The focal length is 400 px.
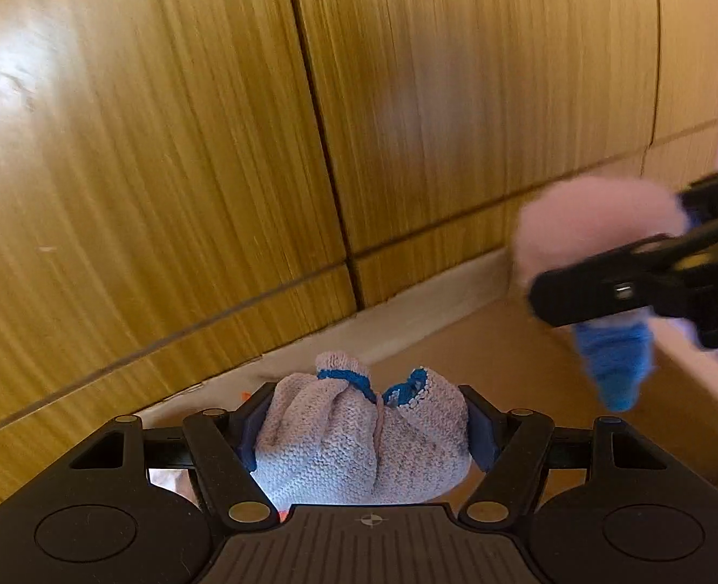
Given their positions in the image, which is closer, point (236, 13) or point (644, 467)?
point (644, 467)

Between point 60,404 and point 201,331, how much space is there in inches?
4.10

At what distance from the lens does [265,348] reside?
0.234 meters

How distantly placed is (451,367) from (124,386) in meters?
0.207

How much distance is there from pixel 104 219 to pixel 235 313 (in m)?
0.089

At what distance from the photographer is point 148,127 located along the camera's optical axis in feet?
0.462

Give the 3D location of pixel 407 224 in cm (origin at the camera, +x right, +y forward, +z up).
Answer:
(2.9, 23.5, 4.0)

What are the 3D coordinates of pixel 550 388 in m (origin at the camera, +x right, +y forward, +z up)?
(0.123, 0.232, -0.062)

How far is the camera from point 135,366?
0.645 feet

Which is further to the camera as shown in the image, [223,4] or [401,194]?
[401,194]

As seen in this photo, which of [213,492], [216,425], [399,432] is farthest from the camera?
[399,432]

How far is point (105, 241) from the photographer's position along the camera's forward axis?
156mm

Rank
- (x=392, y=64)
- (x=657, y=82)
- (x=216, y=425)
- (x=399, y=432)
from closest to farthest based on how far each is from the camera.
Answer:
(x=216, y=425) → (x=399, y=432) → (x=392, y=64) → (x=657, y=82)

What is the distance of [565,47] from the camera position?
210mm

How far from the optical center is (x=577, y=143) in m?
0.268

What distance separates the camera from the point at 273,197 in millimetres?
188

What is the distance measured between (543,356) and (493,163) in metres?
0.134

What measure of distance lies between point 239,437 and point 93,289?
0.123m

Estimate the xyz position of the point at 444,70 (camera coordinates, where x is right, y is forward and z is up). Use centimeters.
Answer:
(4.4, 18.7, 11.8)

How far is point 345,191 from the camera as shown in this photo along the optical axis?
7.99 inches

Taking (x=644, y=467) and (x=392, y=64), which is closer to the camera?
(x=644, y=467)

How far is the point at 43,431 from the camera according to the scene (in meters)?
0.182

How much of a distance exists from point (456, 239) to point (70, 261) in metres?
0.229
